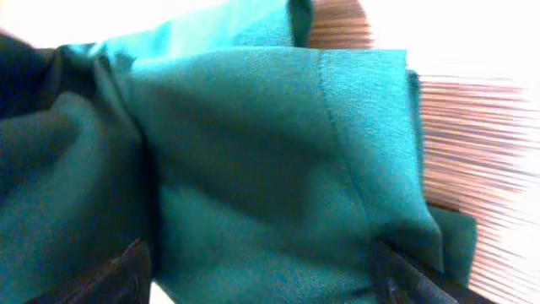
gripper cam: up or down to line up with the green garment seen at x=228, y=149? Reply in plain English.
That's a move up.
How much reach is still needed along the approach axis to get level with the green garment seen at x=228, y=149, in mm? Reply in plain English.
About 29 millimeters, forward only.
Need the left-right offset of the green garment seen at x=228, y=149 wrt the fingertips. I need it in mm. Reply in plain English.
Just about 16 millimeters to the left.
